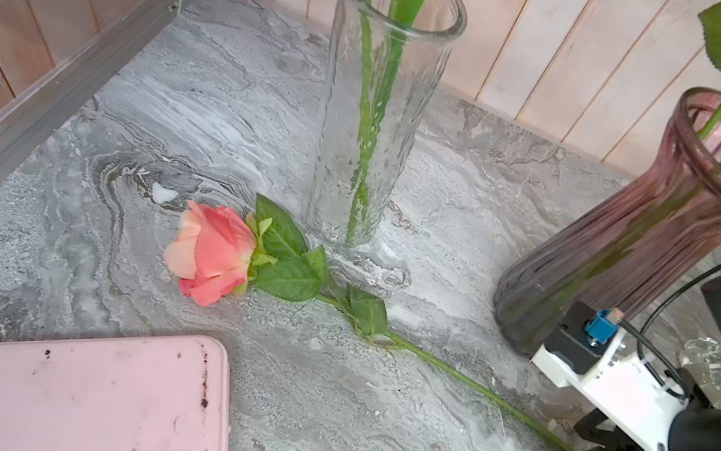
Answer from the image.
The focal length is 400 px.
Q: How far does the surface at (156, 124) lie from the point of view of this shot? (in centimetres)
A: roughly 40.9 centimetres
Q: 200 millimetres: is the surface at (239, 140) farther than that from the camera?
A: yep
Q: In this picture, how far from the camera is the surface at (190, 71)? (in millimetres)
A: roughly 459 millimetres
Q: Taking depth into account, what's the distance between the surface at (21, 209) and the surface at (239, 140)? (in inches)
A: roughly 7.0 inches
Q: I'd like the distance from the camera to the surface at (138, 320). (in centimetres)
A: roughly 30.3 centimetres
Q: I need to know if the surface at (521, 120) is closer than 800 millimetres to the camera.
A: yep
